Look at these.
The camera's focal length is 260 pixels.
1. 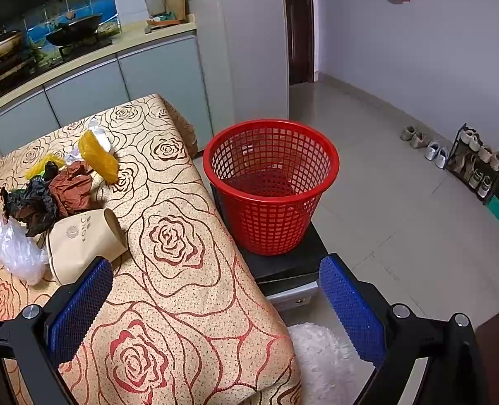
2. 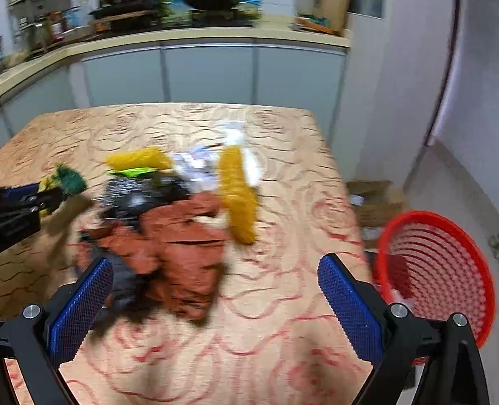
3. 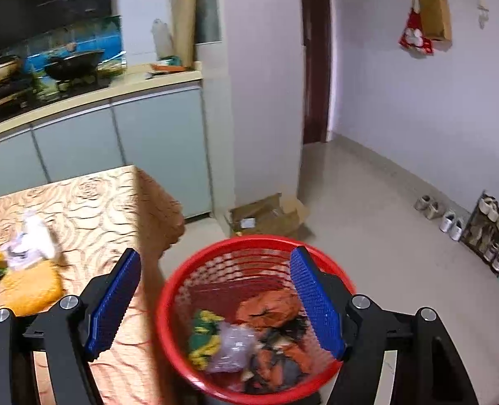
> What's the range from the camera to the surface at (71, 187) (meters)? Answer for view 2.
0.224
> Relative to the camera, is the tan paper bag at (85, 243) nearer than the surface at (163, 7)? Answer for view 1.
Yes
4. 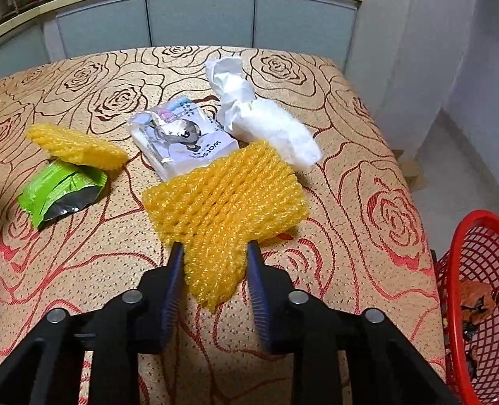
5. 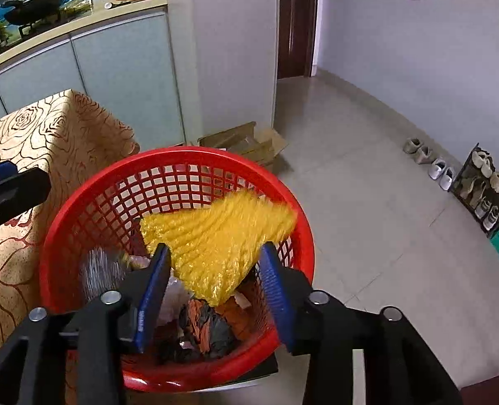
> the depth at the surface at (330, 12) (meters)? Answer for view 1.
1.688
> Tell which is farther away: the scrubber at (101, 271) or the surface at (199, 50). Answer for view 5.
surface at (199, 50)
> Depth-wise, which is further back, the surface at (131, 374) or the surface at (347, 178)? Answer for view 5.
surface at (347, 178)
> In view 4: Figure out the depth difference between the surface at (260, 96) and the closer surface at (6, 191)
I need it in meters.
0.095
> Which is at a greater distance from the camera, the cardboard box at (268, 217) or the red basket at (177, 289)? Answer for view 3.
cardboard box
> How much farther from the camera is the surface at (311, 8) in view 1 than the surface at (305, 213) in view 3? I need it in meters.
0.691
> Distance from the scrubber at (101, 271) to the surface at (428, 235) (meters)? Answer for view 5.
1.264
